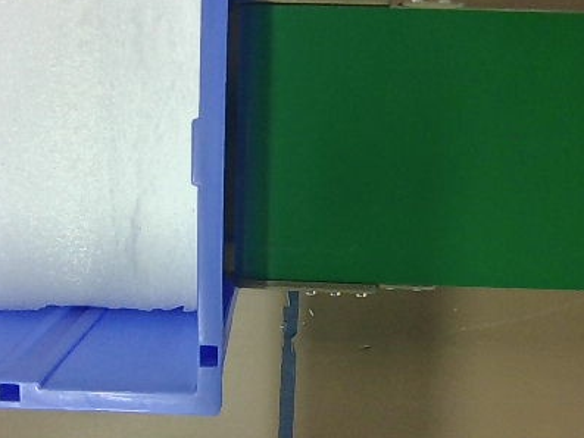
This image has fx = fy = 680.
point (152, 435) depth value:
46 centimeters
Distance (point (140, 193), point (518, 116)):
22 centimeters
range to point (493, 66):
36 centimeters
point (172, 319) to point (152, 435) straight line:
10 centimeters
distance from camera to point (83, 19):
39 centimeters
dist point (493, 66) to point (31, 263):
29 centimeters
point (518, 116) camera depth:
37 centimeters
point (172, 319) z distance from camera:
41 centimeters
